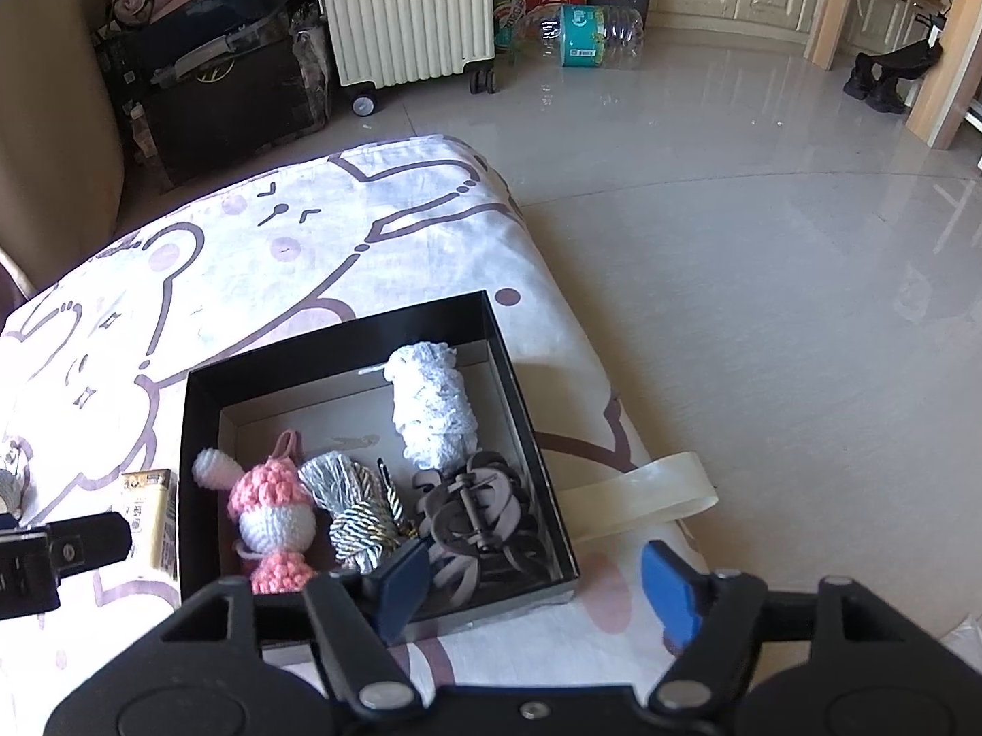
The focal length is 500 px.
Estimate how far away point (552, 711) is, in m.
0.053
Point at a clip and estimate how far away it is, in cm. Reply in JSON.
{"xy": [475, 511], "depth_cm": 23.7}
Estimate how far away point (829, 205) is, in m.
0.792
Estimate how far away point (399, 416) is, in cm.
28.4
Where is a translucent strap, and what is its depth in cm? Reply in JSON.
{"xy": [638, 491], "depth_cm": 29.5}
